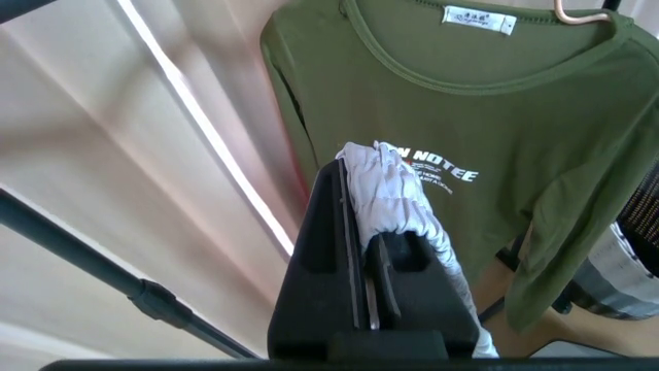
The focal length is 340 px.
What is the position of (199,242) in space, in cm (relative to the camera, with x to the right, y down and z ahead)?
(-23.7, 10.4, 62.1)

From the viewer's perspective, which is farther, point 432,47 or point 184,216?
point 184,216

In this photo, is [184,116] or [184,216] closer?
[184,116]

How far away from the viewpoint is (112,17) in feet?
1.025

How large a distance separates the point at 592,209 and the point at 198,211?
1.871ft

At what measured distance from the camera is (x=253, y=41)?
42.3 cm

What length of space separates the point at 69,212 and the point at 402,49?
44.7 centimetres

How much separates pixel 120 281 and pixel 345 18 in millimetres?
349

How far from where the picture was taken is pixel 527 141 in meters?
0.364

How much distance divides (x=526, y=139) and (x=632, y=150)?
0.089 m

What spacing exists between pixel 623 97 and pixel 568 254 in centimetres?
26.7

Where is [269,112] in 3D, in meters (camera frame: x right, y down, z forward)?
(-0.085, -0.110, 0.500)

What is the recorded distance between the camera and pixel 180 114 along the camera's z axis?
0.415 metres

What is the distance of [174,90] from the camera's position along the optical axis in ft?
1.274

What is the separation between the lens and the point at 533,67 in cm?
30.3

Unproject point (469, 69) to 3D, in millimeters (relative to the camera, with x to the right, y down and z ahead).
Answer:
(143, -117, 332)

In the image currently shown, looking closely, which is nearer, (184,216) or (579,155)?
(579,155)

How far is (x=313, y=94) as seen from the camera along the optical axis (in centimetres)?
44.5

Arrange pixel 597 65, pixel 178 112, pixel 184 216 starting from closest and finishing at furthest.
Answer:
pixel 597 65 → pixel 178 112 → pixel 184 216

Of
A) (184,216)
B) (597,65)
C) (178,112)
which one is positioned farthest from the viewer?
(184,216)

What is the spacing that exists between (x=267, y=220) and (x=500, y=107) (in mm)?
423

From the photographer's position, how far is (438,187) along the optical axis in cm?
49.3

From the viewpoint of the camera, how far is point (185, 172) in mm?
497
